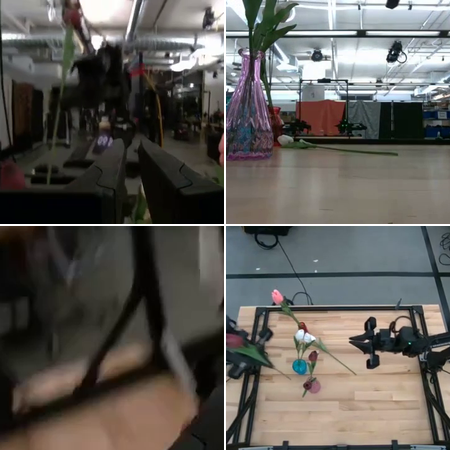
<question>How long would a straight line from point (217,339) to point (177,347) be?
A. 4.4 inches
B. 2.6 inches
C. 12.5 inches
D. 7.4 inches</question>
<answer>A</answer>
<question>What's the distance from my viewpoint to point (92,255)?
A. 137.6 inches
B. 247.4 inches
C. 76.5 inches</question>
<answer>A</answer>
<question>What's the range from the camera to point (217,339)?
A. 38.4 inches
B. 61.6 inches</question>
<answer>A</answer>
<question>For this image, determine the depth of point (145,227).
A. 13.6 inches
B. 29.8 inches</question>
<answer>B</answer>
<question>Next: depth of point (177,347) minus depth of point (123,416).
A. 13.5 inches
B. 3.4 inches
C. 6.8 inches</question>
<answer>C</answer>
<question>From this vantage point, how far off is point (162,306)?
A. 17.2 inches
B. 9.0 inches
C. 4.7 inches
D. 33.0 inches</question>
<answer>D</answer>
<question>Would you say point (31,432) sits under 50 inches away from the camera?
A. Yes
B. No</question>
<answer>A</answer>
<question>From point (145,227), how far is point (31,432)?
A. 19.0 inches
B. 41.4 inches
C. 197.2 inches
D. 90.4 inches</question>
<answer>A</answer>
